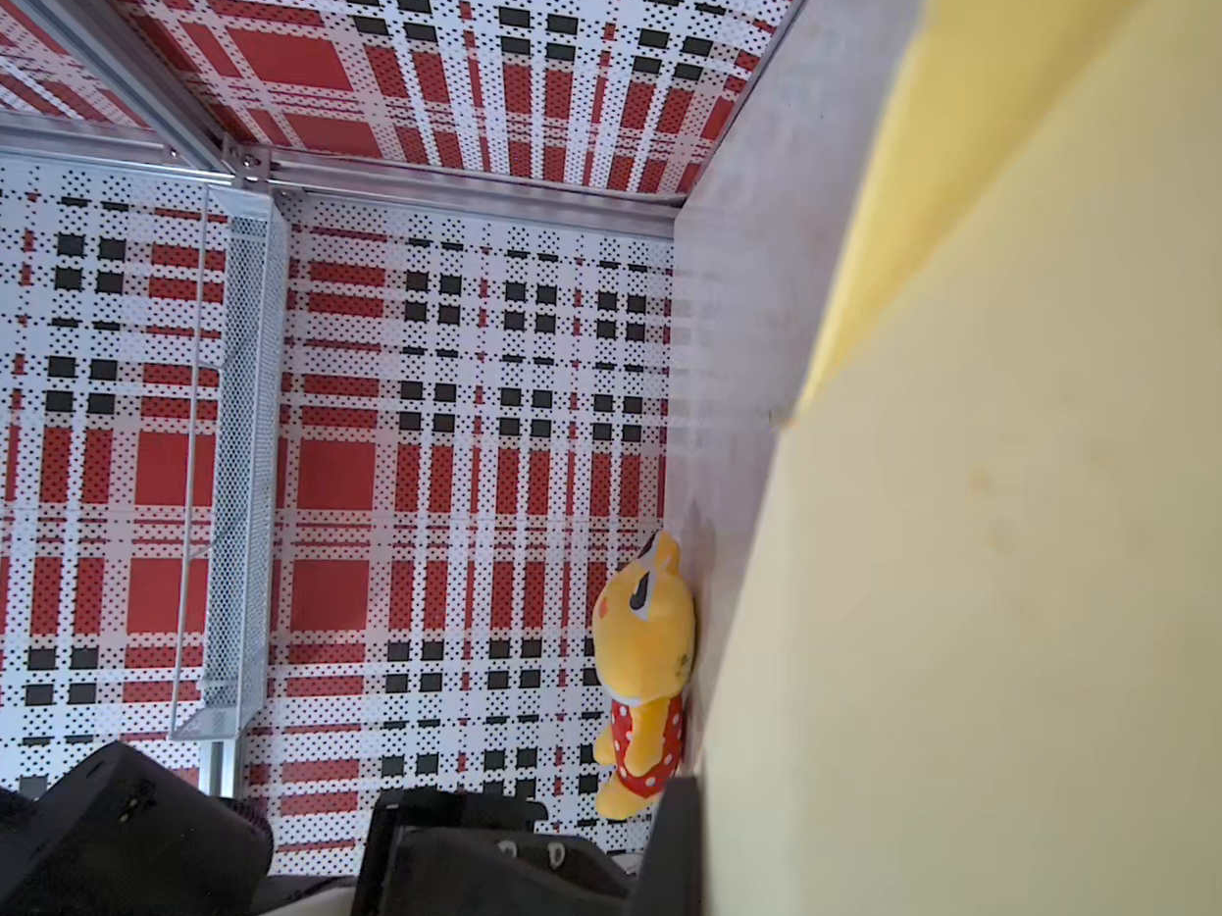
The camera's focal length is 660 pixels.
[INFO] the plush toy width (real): 2.8 inches
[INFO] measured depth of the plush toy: 19.5 inches
